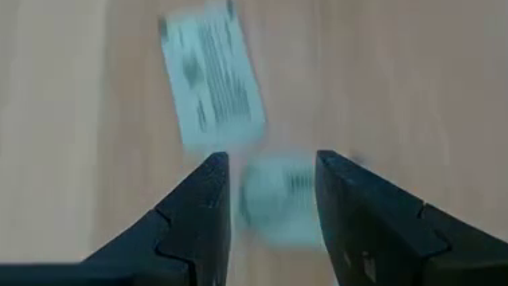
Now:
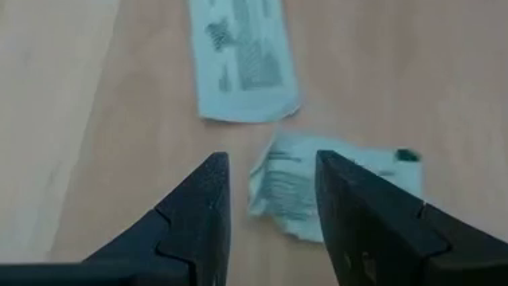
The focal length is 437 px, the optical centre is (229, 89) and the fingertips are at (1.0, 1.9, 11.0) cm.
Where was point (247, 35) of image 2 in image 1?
[216, 68]
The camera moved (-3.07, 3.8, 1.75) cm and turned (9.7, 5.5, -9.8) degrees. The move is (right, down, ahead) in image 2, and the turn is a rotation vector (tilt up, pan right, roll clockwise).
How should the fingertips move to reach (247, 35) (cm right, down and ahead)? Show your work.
Match in image 1: (216, 68)
Lens distortion: small
Corrected for the turn = (216, 68) rotated by (-9.7, -5.5, 9.8) degrees = (171, 136)
Parallax in y = 136 − 35 = 101 px
Pixels from centre = 136 − 89 = 47 px
Depth = (focal length × move down − pixels from centre × move ahead) ÷ parallax = (437 × 3.8 − 47 × 1.75) ÷ 101 = (1660.6 − 82.25) ÷ 101 = 1578.35 ÷ 101 = 15.6 cm
Right of the camera = (x − centre x) × depth ÷ focal length = (247 − 229) × 15.6 ÷ 437 = 0.6 cm
Down from the camera = (y − centre y) × depth ÷ focal length = (35 − 89) × 15.6 ÷ 437 = -1.9 cm
From the fingertips = (right, down, depth) − fingertips = (0.6, -1.9, 15.6) − (1.0, 1.9, 11.0) = (-0.4, -3.8, 4.6) cm
Is that point where the fingertips would close? no
